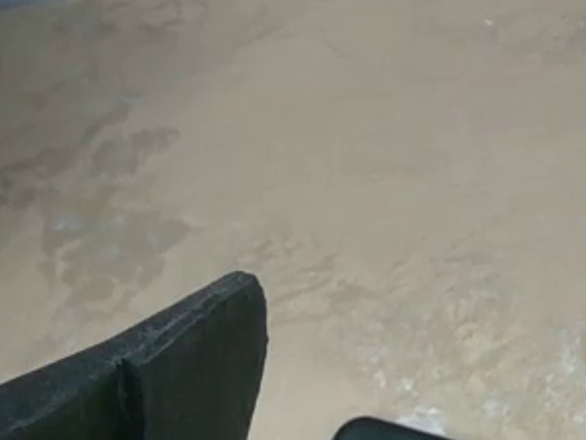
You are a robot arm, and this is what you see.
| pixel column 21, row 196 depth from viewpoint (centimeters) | 63.6 |
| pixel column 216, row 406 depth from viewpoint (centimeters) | 13.4 |
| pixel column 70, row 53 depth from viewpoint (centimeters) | 71.3 |
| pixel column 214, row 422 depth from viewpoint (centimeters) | 13.4 |
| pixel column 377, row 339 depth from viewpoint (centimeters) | 46.5 |
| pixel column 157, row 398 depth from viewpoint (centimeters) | 11.5 |
